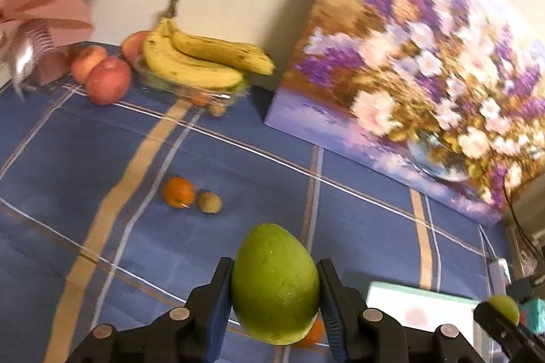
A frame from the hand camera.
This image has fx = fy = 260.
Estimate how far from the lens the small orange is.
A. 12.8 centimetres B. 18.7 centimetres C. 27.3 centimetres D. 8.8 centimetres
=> C
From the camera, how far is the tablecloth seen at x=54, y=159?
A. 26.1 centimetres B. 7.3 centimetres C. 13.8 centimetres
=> A
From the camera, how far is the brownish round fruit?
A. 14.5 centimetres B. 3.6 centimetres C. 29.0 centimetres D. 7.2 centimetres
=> C
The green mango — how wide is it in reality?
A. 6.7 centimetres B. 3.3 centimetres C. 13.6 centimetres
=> B
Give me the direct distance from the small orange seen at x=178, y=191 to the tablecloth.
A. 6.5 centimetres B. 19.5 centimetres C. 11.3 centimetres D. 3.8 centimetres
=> B
